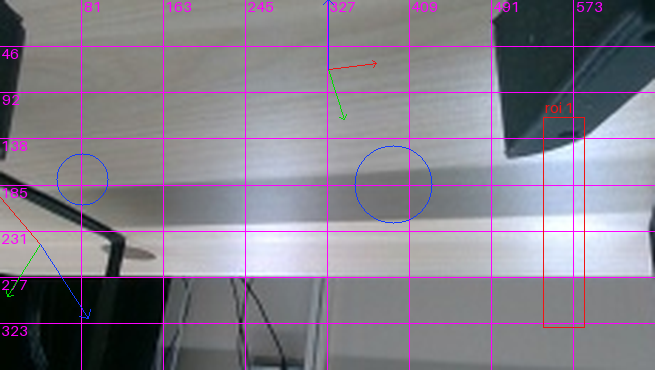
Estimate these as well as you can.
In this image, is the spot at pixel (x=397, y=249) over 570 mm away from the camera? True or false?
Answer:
False.
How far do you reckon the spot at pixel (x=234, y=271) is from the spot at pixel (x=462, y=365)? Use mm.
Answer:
Roughly 1024 mm.
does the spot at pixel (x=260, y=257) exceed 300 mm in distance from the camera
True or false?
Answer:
True.
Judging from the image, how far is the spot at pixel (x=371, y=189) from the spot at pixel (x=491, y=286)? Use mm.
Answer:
Roughly 1217 mm.
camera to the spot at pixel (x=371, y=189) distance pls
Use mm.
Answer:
Roughly 326 mm.
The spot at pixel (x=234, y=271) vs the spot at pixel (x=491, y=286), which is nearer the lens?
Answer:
The spot at pixel (x=234, y=271).
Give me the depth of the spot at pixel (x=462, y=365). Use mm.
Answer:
Roughly 1422 mm.
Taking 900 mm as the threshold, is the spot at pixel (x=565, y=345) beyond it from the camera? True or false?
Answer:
True.
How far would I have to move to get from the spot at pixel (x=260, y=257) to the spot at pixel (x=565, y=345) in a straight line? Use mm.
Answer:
Roughly 1083 mm.
